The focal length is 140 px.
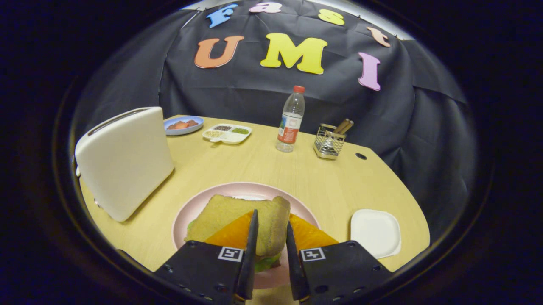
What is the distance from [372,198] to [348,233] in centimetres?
16.0

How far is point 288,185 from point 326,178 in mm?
116

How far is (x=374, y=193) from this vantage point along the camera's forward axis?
0.298 m

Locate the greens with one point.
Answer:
(267, 262)

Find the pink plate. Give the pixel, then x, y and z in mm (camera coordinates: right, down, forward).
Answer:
(191, 212), at (-128, 98, 161)

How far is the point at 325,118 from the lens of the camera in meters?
0.745

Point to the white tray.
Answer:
(375, 233)

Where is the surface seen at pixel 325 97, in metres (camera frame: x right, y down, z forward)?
(0.285, -0.383, 0.681)

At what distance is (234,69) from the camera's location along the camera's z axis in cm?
60.8

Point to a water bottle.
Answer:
(290, 120)

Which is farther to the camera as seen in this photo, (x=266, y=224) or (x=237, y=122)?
(x=237, y=122)

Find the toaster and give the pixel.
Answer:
[125,163]

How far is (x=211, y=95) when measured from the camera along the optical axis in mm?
676

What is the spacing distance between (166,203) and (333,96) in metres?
0.880

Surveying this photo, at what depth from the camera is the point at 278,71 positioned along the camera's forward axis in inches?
24.59

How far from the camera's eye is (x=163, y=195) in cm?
18.7

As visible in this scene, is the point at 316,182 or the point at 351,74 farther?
the point at 351,74

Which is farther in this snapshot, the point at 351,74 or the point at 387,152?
the point at 387,152

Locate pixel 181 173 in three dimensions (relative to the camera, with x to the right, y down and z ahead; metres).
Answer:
(-0.215, 0.046, 0.258)

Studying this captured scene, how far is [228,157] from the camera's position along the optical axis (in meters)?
0.356

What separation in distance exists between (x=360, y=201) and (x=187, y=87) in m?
1.060

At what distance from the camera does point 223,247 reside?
0.063m
